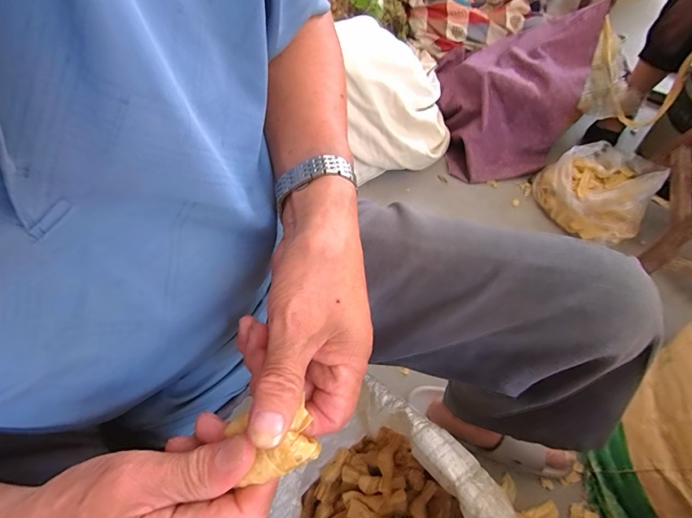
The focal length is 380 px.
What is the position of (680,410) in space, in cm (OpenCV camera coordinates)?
(49.6, 22.5, 55.8)

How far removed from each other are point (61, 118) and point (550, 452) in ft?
2.53

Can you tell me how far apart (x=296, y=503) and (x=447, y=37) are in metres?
1.48

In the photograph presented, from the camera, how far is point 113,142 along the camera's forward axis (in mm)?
163

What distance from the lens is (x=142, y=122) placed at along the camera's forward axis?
0.16 m

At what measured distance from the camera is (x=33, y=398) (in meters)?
0.21

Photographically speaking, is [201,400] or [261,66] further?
[201,400]

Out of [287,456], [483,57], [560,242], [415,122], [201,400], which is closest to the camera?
[287,456]

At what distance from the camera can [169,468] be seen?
180mm

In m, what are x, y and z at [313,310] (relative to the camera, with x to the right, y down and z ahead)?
(-0.017, 0.027, 0.198)

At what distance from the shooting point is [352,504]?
1.598 ft

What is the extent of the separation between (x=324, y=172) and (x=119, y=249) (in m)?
0.12

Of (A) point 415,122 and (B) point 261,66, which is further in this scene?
(A) point 415,122

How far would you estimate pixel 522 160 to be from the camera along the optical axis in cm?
105.7

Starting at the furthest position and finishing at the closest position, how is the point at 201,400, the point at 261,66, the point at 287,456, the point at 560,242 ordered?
1. the point at 560,242
2. the point at 201,400
3. the point at 261,66
4. the point at 287,456

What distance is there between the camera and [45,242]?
168mm

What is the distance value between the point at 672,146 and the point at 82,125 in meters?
1.31

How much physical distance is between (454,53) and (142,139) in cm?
144.3

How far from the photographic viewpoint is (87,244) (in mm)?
184

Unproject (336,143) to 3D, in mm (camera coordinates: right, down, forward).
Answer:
(-7, -79, 258)

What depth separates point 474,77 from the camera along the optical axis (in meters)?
1.07

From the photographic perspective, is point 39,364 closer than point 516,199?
Yes

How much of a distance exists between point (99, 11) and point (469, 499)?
0.42 m
